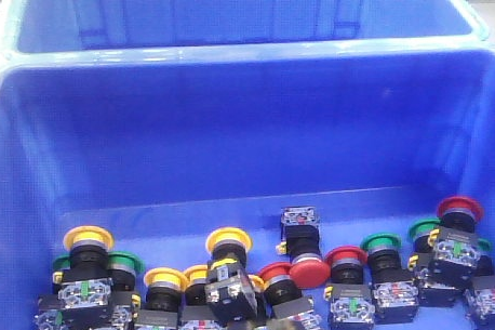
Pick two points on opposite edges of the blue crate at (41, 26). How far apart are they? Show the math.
Actual size ≈ 42.3 cm
Edge pixels: (7, 27), (485, 27)
Size in pixels = 485 − 7 = 478 px
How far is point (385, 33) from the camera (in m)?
0.670
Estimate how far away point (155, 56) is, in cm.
42.8
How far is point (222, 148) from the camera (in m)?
0.496
